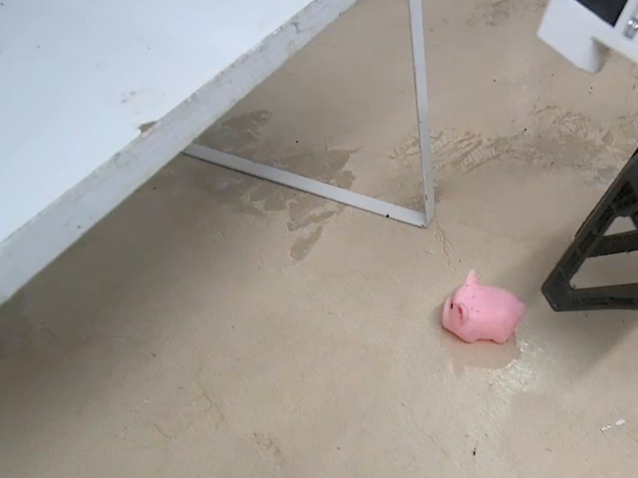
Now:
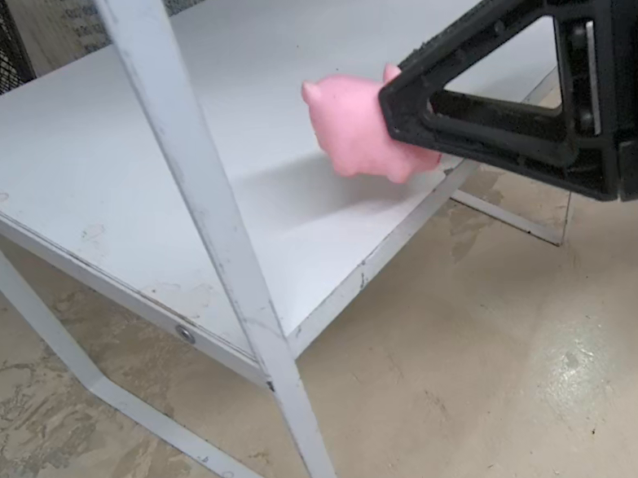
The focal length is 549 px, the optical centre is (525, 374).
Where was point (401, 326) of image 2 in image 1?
[221, 354]
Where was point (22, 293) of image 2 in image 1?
out of view
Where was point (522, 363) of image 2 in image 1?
[381, 378]
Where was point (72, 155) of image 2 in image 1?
out of view
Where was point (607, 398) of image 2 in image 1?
[490, 407]
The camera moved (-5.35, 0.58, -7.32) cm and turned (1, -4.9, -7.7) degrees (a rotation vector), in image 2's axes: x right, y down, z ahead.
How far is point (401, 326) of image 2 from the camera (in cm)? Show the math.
Same point in image 1: (221, 354)
Lens distortion: small
Without the rotation = (221, 354) rotated by (-1, 4.9, 7.7) degrees = (284, 328)
Parallax in x = 284 − 401 = -117 px
Pixels from centre = 284 − 525 = -241 px
Depth = (focal length × move right − pixels from centre × move ahead) ÷ parallax = (549 × (-5.35) − (-241) × (-7.32)) ÷ (-117) = (-2937.15 − 1764.12) ÷ (-117) = -4701.27 ÷ (-117) = 40.2 cm
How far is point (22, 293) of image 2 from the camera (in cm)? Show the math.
Same point in image 1: out of view, so can't triangulate
Depth ≈ 29.1 cm
